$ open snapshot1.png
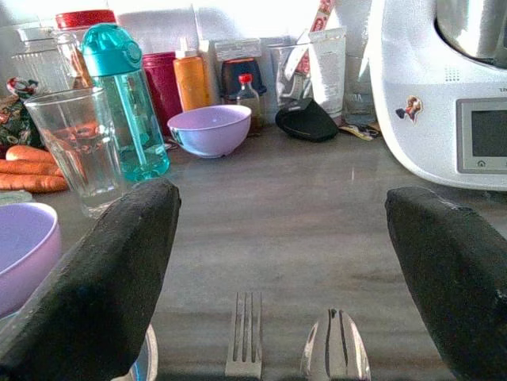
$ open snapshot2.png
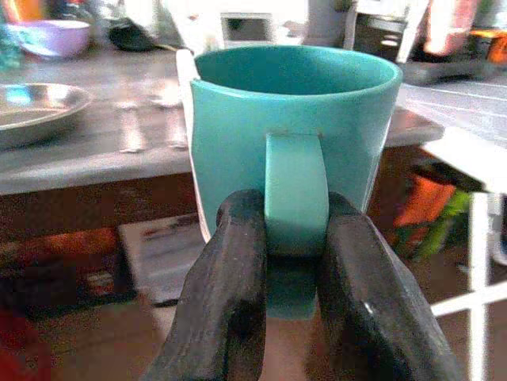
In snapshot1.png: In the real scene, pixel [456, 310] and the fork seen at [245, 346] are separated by 169 millimetres, point to point.
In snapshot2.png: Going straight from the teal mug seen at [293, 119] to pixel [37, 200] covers 296 millimetres.
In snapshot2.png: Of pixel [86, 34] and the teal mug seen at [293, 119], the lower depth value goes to the teal mug seen at [293, 119].
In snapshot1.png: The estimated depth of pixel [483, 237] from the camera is 67 millimetres.
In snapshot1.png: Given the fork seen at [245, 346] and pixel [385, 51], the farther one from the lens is pixel [385, 51].
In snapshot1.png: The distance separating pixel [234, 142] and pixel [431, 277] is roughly 446 millimetres.
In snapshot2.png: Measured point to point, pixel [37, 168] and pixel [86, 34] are 510 millimetres apart.
